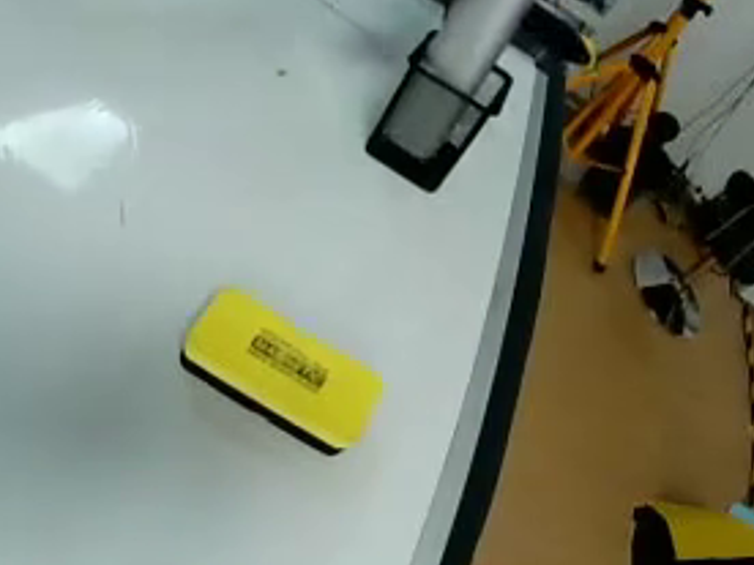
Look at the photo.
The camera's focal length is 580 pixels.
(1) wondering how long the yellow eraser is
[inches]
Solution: It measures roughly 4.3 in.
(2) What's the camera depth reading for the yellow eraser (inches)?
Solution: The camera is 12.3 in from the yellow eraser.
